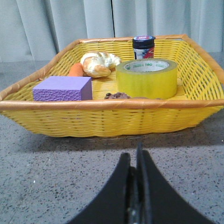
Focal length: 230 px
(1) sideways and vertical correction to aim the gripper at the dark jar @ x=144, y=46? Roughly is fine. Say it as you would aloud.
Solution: right: two centimetres / up: two centimetres
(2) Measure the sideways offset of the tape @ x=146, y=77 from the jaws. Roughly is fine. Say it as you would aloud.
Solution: right: two centimetres
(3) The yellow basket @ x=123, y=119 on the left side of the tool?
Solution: yes
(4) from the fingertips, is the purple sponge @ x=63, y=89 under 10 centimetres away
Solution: no
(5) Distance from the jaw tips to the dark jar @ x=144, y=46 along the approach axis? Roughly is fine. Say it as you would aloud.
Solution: thirty-nine centimetres
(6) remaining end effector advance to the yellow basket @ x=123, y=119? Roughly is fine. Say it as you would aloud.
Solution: fifteen centimetres
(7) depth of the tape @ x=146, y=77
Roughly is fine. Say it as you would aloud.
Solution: thirty-seven centimetres
